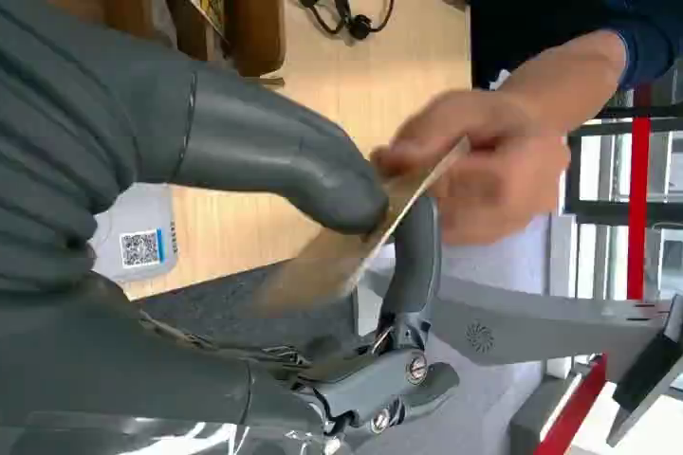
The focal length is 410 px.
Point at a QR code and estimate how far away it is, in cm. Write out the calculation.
Location: (139, 242)
Edge pixels: (139, 232), (143, 265)
Apparent span = √((143 − 139)² + (265 − 232)²) = 33 px
Physical span ≈ 2.2 cm
Depth = focal length × physical span / apparent span = 410 × 2.2 / 33 = 27.3 cm
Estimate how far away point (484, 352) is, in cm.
128.8
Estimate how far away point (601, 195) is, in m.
3.476
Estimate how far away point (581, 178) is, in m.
3.282
